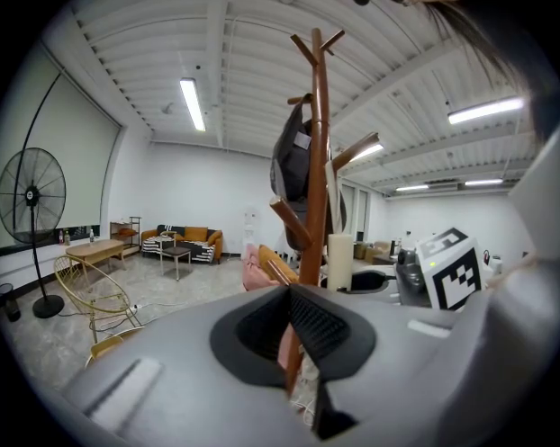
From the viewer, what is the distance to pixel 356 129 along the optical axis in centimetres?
200.1

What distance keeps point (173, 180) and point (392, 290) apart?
12.472 feet

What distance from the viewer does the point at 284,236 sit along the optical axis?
3.515m

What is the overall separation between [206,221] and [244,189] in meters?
1.177

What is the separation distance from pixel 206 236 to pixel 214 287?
4.662ft

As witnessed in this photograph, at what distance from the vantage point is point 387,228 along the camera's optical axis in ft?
14.454

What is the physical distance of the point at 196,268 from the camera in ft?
7.114

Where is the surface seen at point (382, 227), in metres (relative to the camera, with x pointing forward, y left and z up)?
(4.505, -3.962, -0.197)

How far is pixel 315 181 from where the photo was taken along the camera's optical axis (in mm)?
200

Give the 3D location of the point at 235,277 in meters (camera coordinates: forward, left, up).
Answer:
(2.113, 0.738, -0.898)

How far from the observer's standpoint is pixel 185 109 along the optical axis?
1.691 meters

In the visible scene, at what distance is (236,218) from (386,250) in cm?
412.2

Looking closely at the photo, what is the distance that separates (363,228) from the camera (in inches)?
172.71

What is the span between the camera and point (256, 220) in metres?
3.282

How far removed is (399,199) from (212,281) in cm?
621.0

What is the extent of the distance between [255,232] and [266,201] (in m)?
0.844

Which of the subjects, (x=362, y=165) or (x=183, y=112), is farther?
(x=362, y=165)

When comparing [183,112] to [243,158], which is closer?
[183,112]

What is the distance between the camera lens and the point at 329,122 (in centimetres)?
20.1

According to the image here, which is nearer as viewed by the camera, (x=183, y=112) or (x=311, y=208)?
(x=311, y=208)

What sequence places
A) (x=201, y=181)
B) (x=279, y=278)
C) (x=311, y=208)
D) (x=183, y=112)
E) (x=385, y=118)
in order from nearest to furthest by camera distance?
(x=311, y=208) → (x=279, y=278) → (x=385, y=118) → (x=183, y=112) → (x=201, y=181)

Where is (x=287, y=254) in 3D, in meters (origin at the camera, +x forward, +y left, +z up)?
(3.328, -0.190, -0.790)

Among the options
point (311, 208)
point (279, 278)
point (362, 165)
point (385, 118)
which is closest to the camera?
point (311, 208)
